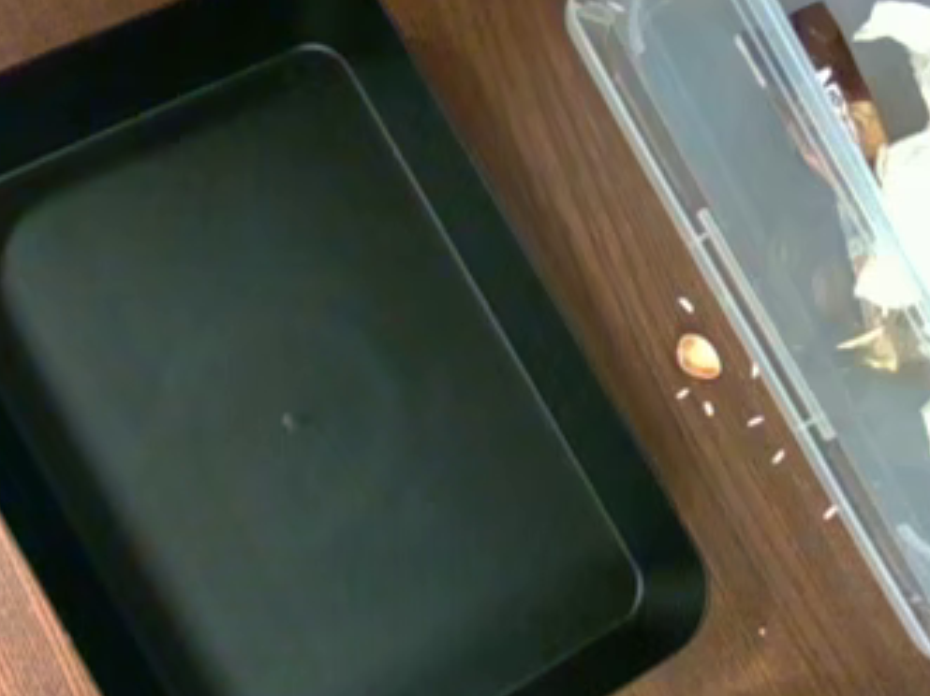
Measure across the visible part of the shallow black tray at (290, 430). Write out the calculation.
True size ≈ 19.5 cm
Opposite edges: (19, 546), (526, 261)
Size in the image = √((526 - 19)² + (546 - 261)²) = 582 px
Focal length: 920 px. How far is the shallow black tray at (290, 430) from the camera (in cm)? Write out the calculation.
Distance from the camera = focal length · true size / size in the image = 920 · 19.5 / 582 = 30.8 cm
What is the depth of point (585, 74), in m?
0.371
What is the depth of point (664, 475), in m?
0.357
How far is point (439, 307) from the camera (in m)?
0.346
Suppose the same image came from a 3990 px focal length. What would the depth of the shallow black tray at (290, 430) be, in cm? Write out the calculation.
Distance from the camera = focal length · true size / size in the image = 3990 · 19.5 / 582 = 133.7 cm
